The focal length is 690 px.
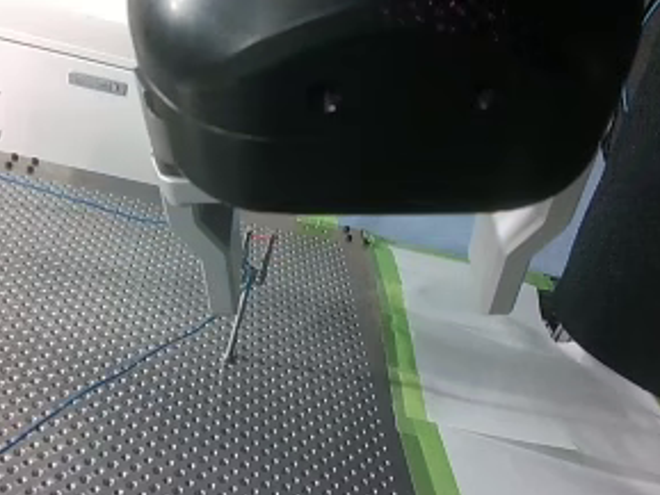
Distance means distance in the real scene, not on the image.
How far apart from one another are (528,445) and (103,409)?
480 millimetres

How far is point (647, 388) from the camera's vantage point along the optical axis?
1.018m

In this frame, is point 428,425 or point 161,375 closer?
point 161,375

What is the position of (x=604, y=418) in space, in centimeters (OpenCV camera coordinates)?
(35.8, 22.4, 91.6)

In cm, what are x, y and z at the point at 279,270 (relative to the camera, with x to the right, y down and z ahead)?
(-7.2, 3.3, 98.3)

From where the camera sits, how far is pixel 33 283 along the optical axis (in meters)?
0.796

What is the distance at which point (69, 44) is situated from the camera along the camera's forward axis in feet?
4.749

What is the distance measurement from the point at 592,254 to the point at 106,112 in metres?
1.015

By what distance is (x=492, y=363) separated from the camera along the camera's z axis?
94.9 cm

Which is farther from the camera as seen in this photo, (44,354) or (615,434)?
(615,434)

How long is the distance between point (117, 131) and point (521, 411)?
105.5cm

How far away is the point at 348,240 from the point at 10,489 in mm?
673

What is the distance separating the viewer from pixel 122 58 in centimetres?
146.5

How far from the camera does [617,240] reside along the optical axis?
1.052 m

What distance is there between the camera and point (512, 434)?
0.820m

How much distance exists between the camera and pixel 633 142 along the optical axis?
1066 millimetres

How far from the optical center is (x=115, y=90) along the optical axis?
1469mm

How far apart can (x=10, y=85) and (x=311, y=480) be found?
3.808ft

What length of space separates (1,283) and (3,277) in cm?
1.4

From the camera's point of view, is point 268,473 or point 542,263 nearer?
point 268,473

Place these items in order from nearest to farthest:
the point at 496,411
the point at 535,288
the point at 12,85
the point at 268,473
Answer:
1. the point at 268,473
2. the point at 496,411
3. the point at 535,288
4. the point at 12,85

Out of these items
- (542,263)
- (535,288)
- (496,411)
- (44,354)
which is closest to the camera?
(44,354)

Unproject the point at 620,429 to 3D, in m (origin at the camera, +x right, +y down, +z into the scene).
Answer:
(0.372, 0.235, 0.900)
